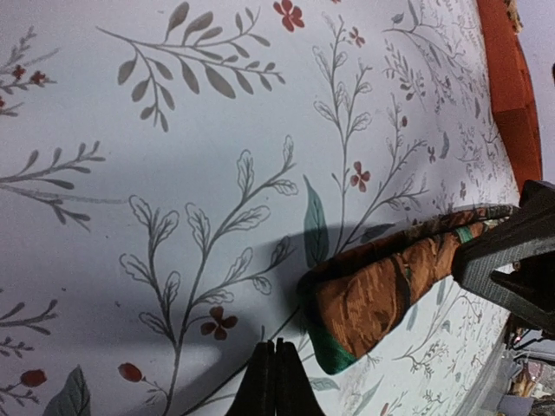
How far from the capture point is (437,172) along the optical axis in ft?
0.600

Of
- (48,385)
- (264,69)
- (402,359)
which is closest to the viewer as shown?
(48,385)

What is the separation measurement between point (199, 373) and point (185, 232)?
0.048 metres

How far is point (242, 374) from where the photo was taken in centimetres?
9.4

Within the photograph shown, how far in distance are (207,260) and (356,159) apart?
0.080 metres

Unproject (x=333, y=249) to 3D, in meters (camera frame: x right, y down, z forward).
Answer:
(0.024, 0.019, 0.120)

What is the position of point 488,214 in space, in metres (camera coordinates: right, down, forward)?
(0.212, 0.011, 0.241)

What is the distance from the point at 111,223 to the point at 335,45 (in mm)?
120

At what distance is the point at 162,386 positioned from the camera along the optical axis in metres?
0.077

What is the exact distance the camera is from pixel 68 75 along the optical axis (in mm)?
64

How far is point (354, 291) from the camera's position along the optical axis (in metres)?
0.094

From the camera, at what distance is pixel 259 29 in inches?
3.95

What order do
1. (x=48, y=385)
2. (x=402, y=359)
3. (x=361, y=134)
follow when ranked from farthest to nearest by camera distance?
1. (x=402, y=359)
2. (x=361, y=134)
3. (x=48, y=385)

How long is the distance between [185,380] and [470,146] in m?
0.285

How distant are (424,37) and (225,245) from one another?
0.721 feet

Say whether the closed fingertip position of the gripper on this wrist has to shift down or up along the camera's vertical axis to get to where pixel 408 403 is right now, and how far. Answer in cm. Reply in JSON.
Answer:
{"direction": "down", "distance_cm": 9.7}

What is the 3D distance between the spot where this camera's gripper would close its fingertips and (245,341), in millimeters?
11

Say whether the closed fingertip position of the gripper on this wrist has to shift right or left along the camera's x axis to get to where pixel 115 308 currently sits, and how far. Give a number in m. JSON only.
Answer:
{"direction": "left", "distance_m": 0.045}

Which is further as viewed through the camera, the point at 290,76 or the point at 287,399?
the point at 290,76

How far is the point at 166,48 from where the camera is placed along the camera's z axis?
0.080 m

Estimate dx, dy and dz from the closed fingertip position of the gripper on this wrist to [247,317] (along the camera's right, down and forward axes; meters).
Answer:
(-0.010, -0.013, 0.003)

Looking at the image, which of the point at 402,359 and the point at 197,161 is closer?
the point at 197,161

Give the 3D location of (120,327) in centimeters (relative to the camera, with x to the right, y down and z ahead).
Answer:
(-4.4, 3.5, 7.2)

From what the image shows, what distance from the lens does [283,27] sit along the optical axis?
107mm

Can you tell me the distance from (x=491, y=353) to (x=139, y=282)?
1.670 ft

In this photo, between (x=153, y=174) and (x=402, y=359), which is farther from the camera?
(x=402, y=359)

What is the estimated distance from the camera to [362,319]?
0.309 ft
